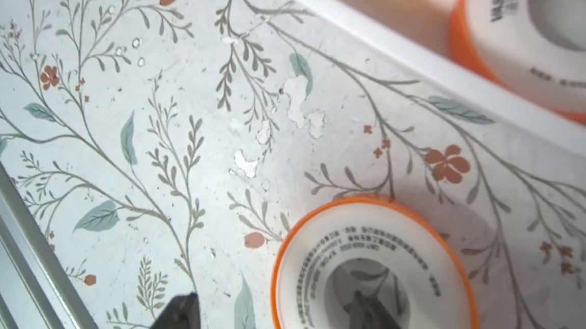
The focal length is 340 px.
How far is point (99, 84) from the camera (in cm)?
20.8
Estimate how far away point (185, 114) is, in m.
0.185
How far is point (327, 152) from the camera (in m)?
0.157
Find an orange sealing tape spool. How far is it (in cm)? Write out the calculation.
Pixel: (363, 245)
Endpoints: (276, 328), (468, 279)
Size in pixels = sqrt((468 - 276)^2 + (328 - 279)^2) = 198 px
Physical size ≈ 7.1 cm
Depth = focal length * physical size / size in pixels = 340 * 7.1 / 198 = 12.2 cm
